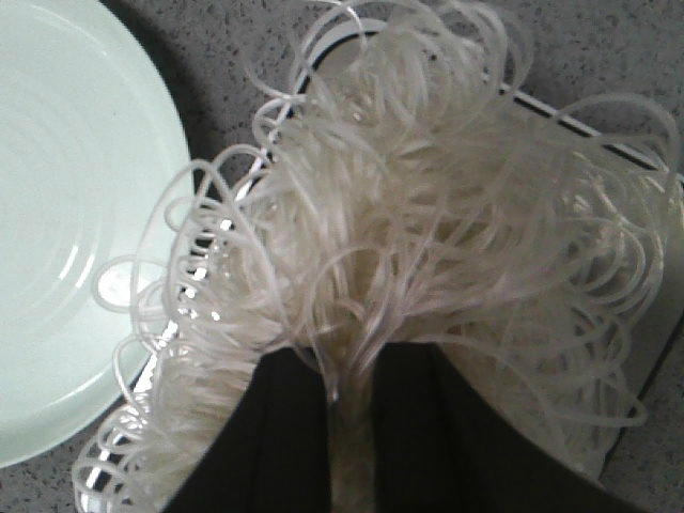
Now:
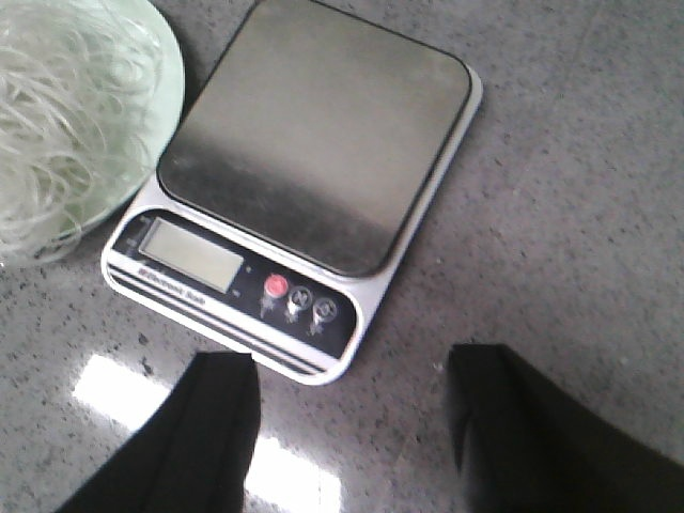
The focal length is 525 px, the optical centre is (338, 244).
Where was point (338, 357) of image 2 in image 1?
out of view
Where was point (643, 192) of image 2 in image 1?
out of view
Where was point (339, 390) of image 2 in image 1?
out of view
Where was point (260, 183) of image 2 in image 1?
hidden
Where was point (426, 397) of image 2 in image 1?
out of view
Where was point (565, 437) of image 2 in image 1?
on the gripper
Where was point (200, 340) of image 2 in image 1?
out of view
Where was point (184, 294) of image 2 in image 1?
out of view
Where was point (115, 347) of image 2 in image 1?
out of view
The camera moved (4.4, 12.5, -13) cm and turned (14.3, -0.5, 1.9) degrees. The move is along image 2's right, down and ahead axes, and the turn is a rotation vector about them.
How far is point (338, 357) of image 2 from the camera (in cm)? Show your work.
Match in image 1: out of view, so can't triangulate
Estimated depth ≈ 27.3 cm
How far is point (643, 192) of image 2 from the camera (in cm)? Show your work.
Match in image 1: out of view, so can't triangulate
Estimated depth ≈ 31.3 cm
